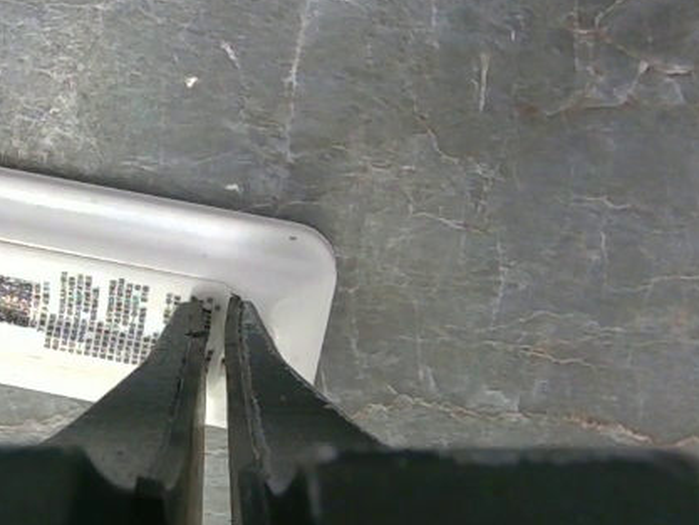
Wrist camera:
[request] Is the separation between the surface at 698,292 and the camera under 10 cm?
[a] Yes
[b] No
[reply] b
[request] Is the separation between the surface at 327,368 and the camera under 11 cm?
[a] No
[b] Yes
[reply] a
[request] Is the separation between the surface at 315,96 and the camera under 6.8 cm?
[a] Yes
[b] No
[reply] b
